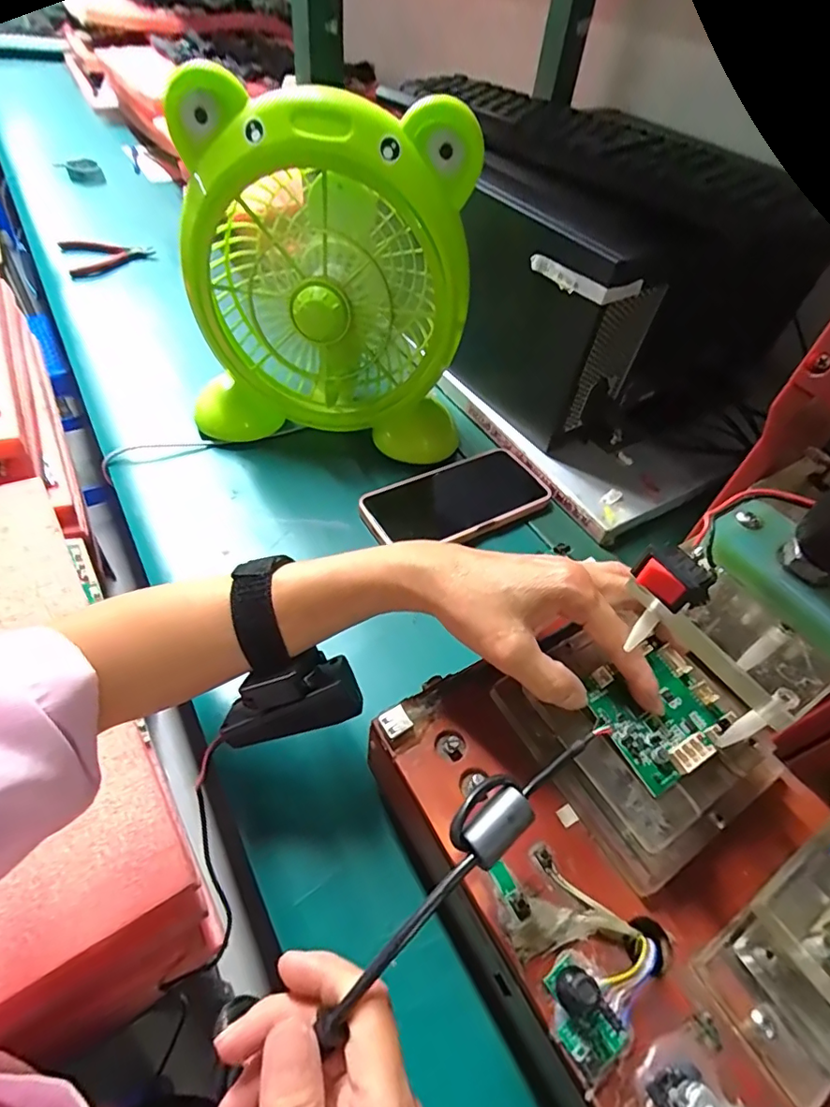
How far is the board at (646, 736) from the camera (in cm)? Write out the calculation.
Edge pixels: (601, 666), (692, 772)
Physical span ≈ 6.7 cm
Span in the image = √((692 - 601)² + (772 - 666)²) = 140 px
Focal length ≈ 530 px
Depth = focal length · physical span / span in the image = 530 · 6.7 / 140 = 25.4 cm
